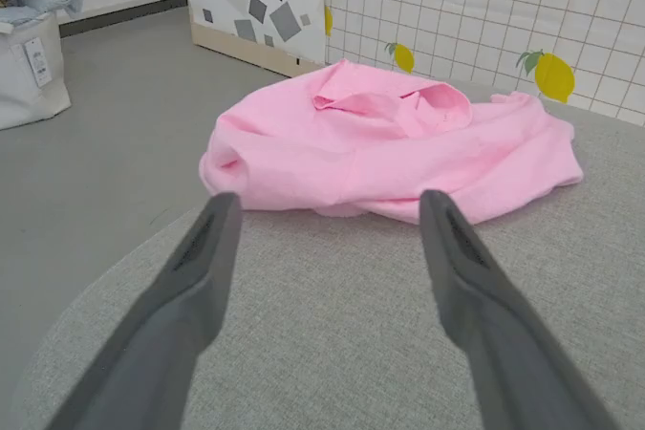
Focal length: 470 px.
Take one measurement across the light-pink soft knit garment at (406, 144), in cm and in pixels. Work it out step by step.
True size ≈ 26.2 cm
Opposite edges: (215, 128), (574, 158)
Size in pixels = √((574 − 215)² + (158 − 128)²) = 360 px
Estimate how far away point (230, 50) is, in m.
1.473
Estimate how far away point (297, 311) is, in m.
0.259
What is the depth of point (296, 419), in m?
0.213
